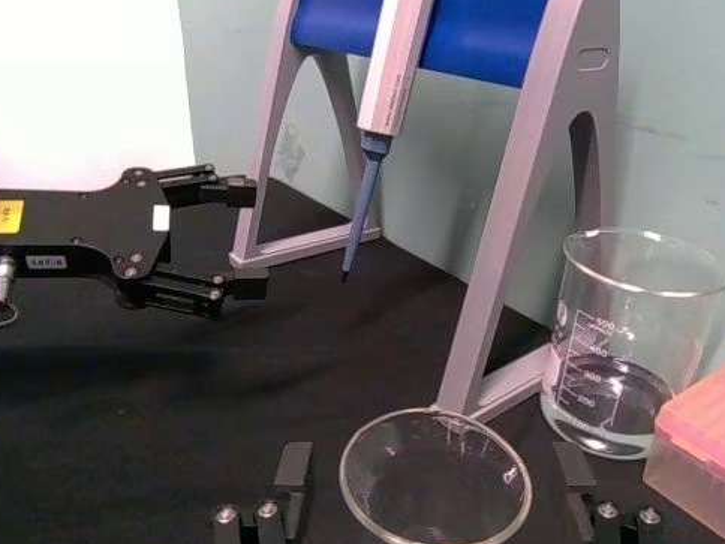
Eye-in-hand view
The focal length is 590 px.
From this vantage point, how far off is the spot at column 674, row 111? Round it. 36 cm
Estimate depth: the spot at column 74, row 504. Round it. 31 cm
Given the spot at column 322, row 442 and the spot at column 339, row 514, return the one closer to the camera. the spot at column 339, row 514
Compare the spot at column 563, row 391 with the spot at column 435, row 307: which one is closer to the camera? the spot at column 563, row 391
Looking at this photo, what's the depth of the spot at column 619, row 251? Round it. 37 cm
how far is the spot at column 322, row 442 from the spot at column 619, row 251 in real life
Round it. 22 cm
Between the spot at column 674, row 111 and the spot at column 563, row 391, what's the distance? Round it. 19 cm
